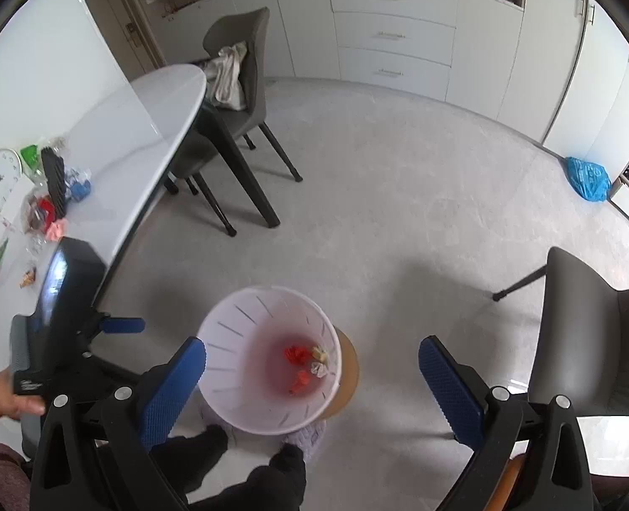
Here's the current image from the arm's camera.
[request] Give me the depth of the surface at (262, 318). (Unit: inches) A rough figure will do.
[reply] 21 inches
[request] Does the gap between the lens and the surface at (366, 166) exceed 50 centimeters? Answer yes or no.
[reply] yes
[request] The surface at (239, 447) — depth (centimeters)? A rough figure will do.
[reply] 74 centimeters
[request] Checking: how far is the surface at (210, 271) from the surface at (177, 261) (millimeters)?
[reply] 218 millimeters
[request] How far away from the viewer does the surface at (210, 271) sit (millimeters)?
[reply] 1102 millimeters
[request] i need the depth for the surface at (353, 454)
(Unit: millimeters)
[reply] 700 millimeters
